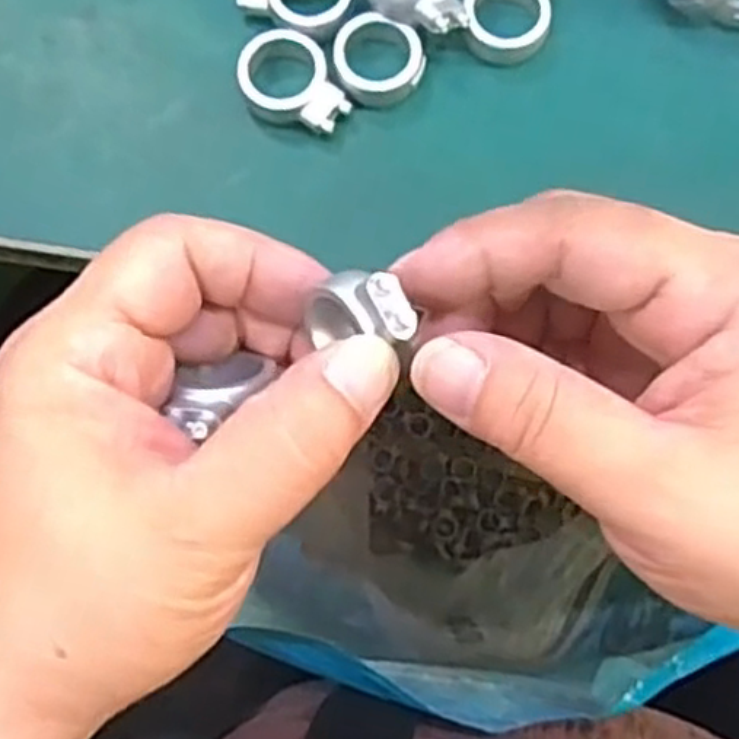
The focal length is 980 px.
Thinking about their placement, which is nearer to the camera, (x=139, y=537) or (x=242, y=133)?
(x=139, y=537)

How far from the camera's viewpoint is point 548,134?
28.7 cm

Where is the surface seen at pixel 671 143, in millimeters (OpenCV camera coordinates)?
(89, -67, 285)

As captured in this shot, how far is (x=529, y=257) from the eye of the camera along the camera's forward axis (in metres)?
0.193

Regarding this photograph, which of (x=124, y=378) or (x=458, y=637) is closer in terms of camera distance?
(x=124, y=378)

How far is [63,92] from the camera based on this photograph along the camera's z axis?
0.294 meters

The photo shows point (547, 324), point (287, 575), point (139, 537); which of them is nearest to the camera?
point (139, 537)

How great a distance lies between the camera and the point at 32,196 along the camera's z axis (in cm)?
28.7

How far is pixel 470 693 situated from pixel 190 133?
0.204 m

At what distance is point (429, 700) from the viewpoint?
322 mm

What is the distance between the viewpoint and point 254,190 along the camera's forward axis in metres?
0.283

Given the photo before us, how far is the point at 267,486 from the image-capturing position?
0.615 feet

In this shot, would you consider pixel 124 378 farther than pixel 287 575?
No

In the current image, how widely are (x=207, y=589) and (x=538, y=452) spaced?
0.069m

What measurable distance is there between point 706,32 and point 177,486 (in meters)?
0.213

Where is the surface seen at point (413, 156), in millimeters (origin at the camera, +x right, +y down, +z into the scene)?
(13, -63, 286)

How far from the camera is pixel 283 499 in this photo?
189 millimetres

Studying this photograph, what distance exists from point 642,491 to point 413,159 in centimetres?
14.0

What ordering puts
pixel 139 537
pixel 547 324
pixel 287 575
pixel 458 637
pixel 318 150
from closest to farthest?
pixel 139 537, pixel 547 324, pixel 318 150, pixel 287 575, pixel 458 637

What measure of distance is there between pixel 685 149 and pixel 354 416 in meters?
0.151

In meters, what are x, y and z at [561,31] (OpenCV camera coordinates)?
(0.058, -0.102, 0.290)

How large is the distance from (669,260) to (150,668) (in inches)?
5.03

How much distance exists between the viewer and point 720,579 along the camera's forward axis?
184 mm
